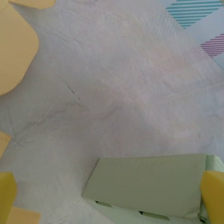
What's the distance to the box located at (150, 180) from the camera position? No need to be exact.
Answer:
5 inches.
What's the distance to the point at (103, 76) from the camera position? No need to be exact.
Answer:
8 inches.
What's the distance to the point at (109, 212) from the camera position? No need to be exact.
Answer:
6 inches.
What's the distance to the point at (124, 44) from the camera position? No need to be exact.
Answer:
10 inches.
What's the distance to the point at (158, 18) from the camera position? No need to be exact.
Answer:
14 inches.
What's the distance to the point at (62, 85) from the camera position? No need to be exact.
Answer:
7 inches.
